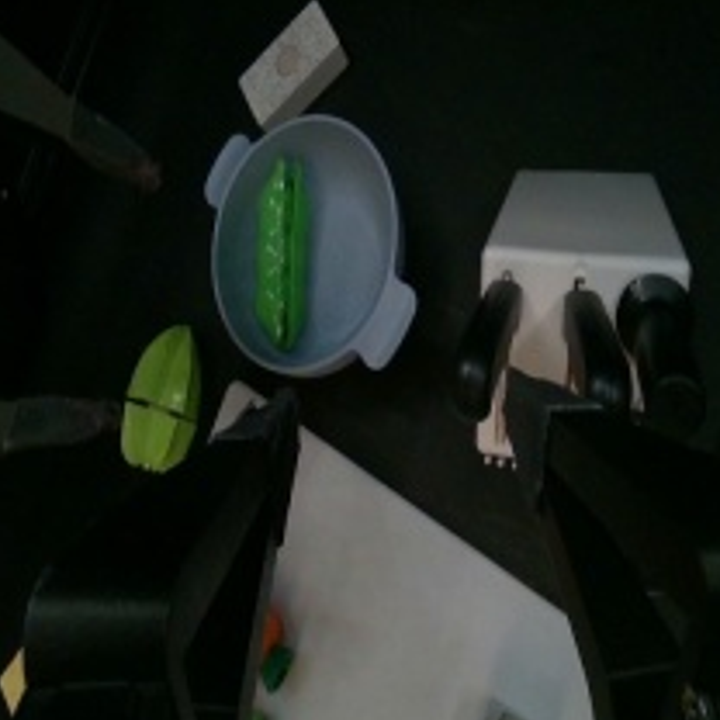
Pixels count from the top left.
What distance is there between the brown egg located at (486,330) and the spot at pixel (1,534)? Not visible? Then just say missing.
missing
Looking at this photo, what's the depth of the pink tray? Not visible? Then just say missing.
missing
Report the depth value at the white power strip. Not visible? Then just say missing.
missing
